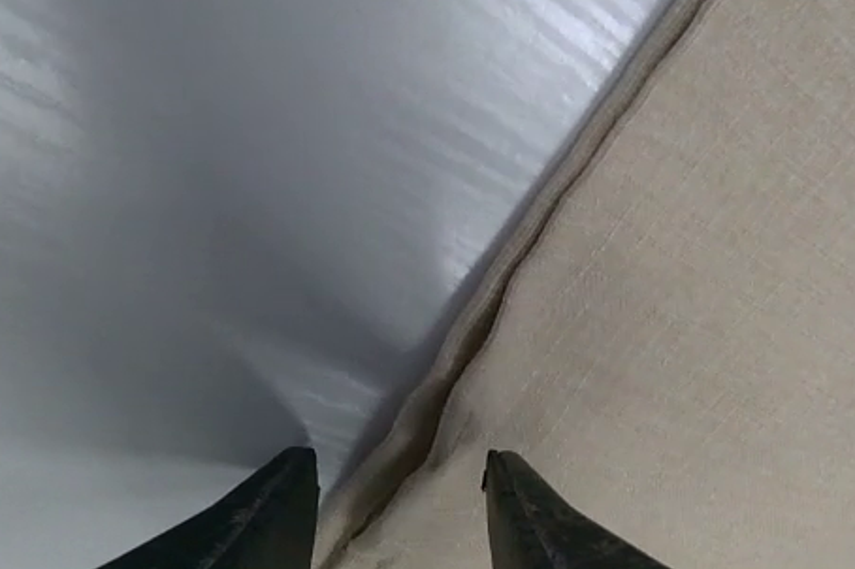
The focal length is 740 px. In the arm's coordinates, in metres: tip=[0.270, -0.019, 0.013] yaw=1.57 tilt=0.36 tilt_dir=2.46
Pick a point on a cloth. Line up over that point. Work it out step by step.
Cloth: pixel (744, 332)
Where the gripper would land: (395, 445)
Offset right in the picture ≈ 0.077 m
Offset up in the picture ≈ 0.016 m
Picture right, in the arm's axes = (cos(yaw), sin(yaw)) = (cos(1.57), sin(1.57)) = (0.001, 1.000)
Picture up, in the arm's axes = (-sin(yaw), cos(yaw)) = (-1.000, 0.001)
Move = offset right · picture right + offset up · picture up = 0.077 · (0.001, 1.000) + 0.016 · (-1.000, 0.001) = (-0.016, 0.077) m
New position = tip + move = (0.270, -0.019) + (-0.016, 0.077) = (0.254, 0.058) m
Distance to move = √((-0.016)² + 0.077²) = 0.079 m
Lined up already (within 0.02 m)? 0.079 ≥ 0.02, so no
